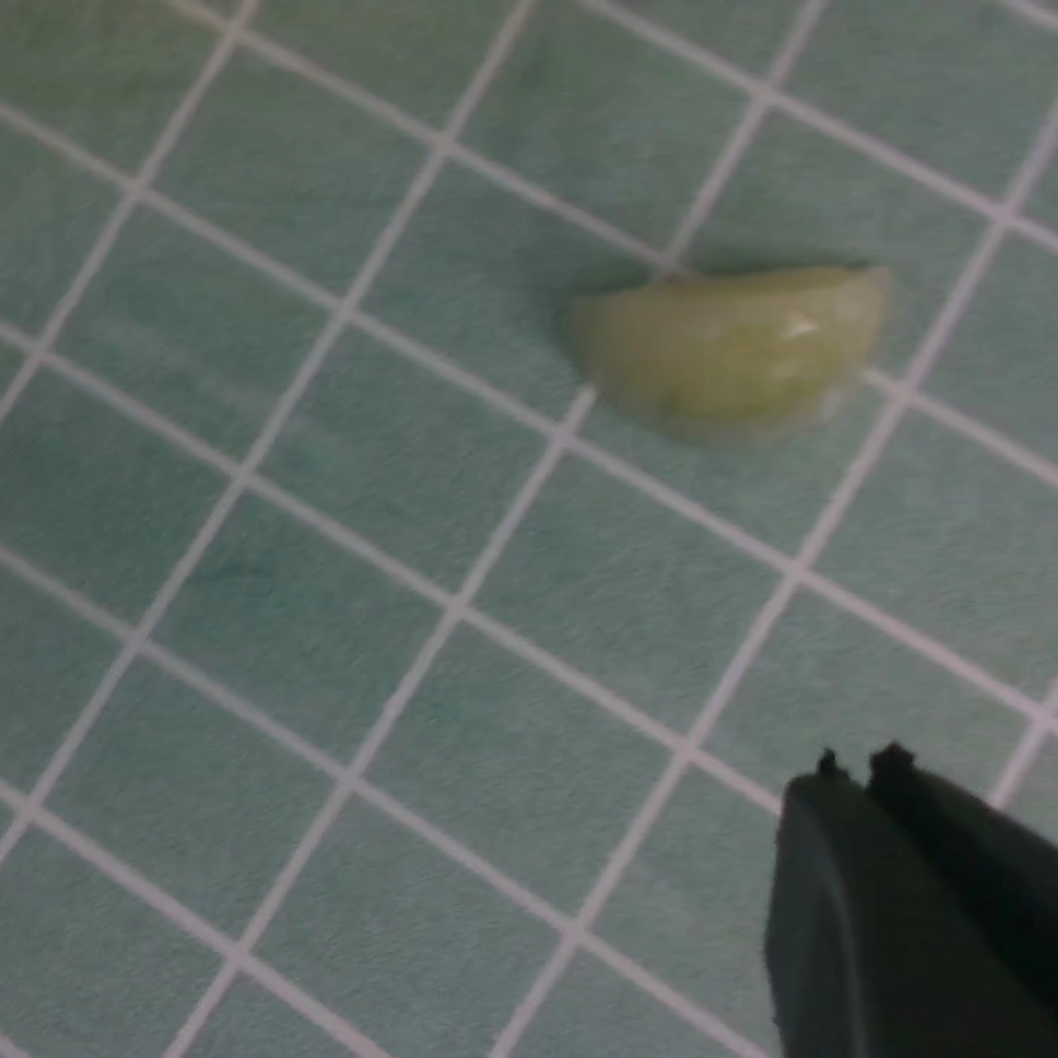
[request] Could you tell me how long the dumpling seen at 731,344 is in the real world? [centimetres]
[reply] 5.3
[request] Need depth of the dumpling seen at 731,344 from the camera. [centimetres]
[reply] 23.3
